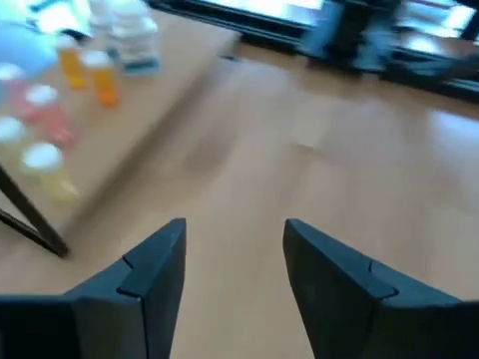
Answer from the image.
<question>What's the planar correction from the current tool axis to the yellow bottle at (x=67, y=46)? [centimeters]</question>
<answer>Left by 17.9 cm / up by 7.8 cm.</answer>
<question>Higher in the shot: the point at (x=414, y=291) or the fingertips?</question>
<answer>The fingertips.</answer>
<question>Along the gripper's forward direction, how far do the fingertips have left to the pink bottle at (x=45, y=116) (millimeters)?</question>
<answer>Roughly 236 mm.</answer>
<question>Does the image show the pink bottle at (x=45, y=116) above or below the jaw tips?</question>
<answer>Above.</answer>
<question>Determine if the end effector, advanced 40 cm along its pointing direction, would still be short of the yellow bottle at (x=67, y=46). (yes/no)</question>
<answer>No.</answer>
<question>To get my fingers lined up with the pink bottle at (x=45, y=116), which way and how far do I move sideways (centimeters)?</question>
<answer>Left by 17.4 cm.</answer>
